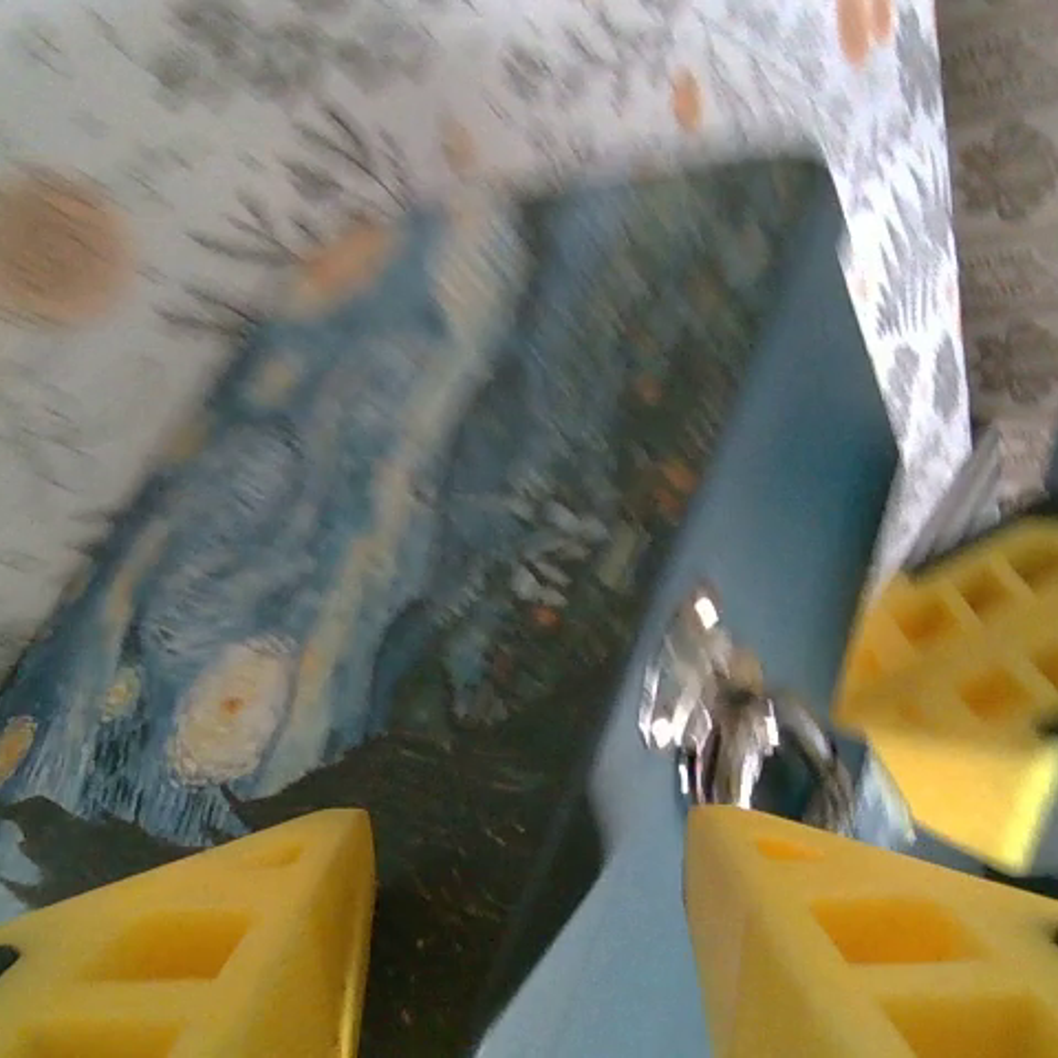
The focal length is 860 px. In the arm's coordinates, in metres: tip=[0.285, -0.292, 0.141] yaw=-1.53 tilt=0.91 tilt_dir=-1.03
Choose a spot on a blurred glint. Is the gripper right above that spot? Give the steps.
Blurred glint: pixel (717, 717)
Going straight down, the gripper lands at: (535, 844)
Gap right in the image ≈ 0.034 m
Gap up in the image ≈ 0.007 m
Image right, in the arm's axes = (cos(yaw), sin(yaw)) = (cos(-1.53), sin(-1.53)) = (0.041, -0.999)
Image up, in the arm's axes = (-sin(yaw), cos(yaw)) = (0.999, 0.041)
Move = gap right × image right + gap up × image up = 0.034 × (0.041, -0.999) + 0.007 × (0.999, 0.041) = (0.008, -0.034) m
Target = tip + move = (0.285, -0.292) + (0.008, -0.034) = (0.293, -0.326) m
Length of the move = √(0.008² + (-0.034)²) = 0.035 m
Lined up (within 0.02 m)? 0.035 ≥ 0.02, so no
